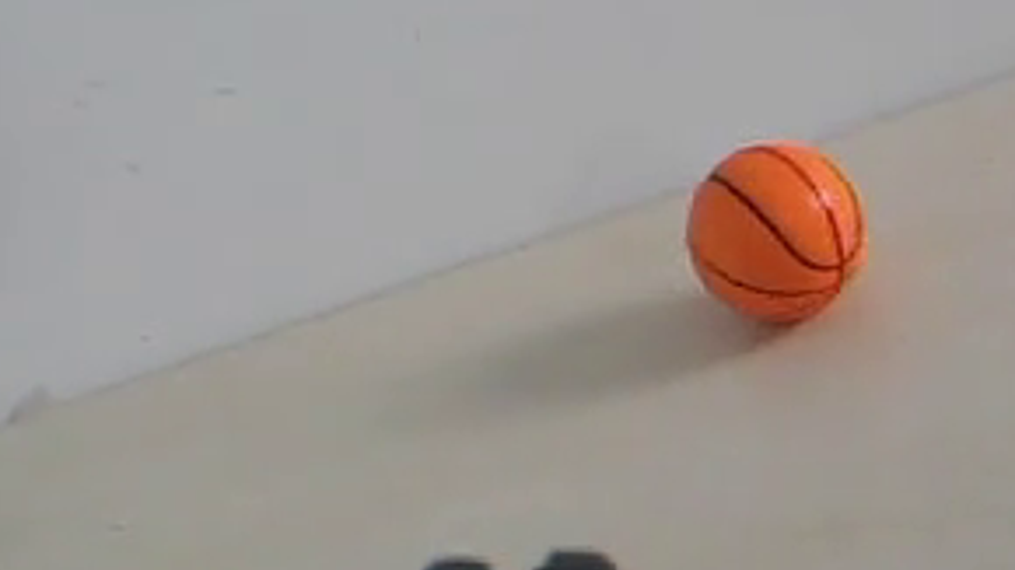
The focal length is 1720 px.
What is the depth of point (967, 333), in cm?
55.1
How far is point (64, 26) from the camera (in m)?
0.655
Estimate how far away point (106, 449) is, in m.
0.685
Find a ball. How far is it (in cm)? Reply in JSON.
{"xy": [778, 222], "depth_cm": 56.9}
